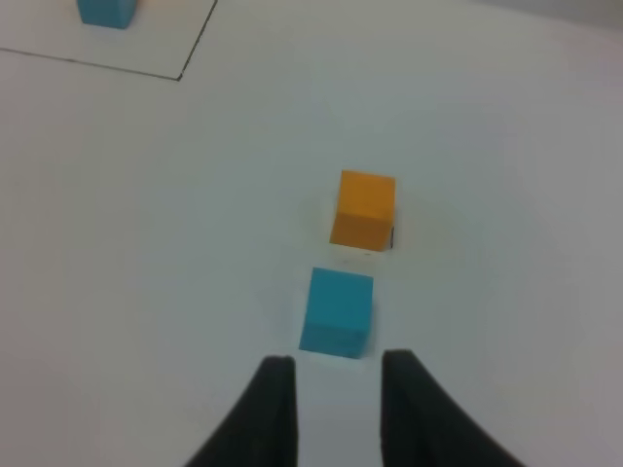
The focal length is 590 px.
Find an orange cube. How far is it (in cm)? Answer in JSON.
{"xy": [364, 209], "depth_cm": 41.0}
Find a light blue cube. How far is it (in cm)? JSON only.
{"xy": [336, 311], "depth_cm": 36.1}
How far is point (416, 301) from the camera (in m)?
0.414
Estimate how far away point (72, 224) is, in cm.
41.7
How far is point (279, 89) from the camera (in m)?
0.528
